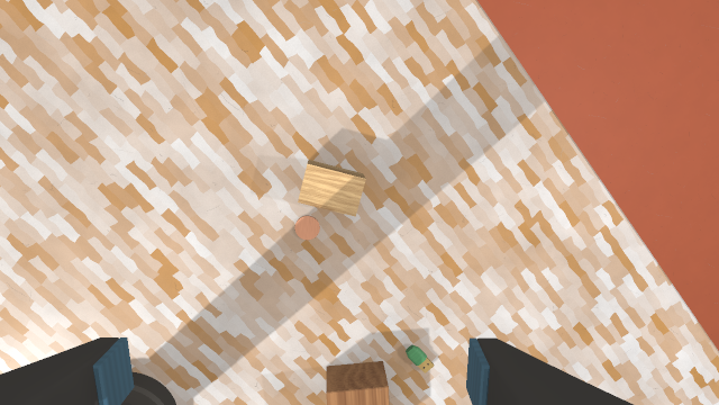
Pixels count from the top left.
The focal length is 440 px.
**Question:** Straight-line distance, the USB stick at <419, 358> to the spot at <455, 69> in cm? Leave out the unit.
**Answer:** 26.6

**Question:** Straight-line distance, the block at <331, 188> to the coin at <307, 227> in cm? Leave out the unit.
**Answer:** 5.3

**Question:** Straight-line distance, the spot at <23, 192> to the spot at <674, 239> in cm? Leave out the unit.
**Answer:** 131.6

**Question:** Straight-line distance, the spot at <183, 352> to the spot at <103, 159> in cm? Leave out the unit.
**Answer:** 18.8

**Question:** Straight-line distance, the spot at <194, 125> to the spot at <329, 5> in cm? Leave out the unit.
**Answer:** 14.8

